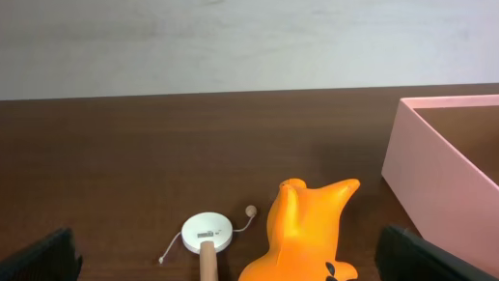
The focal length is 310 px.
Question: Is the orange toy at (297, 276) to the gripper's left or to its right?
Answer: Right.

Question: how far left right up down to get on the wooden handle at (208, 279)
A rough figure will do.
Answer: 17mm to the left / 148mm down.

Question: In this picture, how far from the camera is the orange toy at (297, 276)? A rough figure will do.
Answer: 206mm.

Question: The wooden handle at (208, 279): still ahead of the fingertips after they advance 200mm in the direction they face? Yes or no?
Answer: No.

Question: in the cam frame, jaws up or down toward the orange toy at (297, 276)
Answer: Down.

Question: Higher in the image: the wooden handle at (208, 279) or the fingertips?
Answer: The fingertips.

